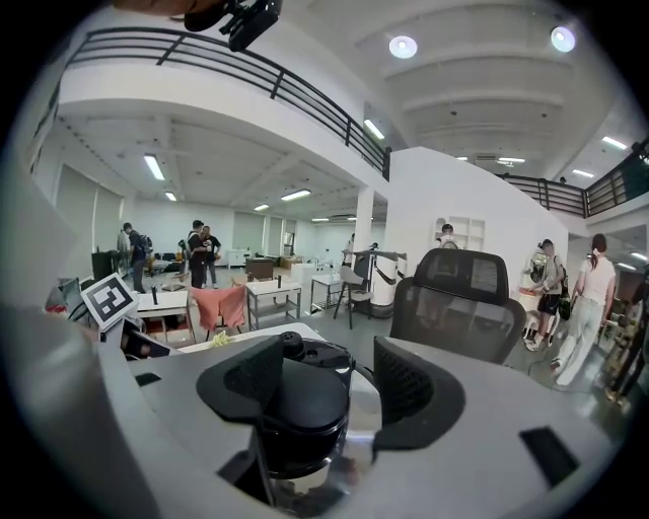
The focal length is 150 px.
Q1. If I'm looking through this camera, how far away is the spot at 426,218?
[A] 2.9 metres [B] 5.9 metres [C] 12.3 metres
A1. A

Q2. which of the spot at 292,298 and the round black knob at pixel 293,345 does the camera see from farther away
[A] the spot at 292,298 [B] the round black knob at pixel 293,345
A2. A

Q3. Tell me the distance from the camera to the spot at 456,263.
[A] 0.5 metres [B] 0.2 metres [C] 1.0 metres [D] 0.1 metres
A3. A

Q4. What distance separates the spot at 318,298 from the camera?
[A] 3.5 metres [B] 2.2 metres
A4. A

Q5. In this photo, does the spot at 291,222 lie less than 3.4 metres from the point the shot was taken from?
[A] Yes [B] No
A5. B

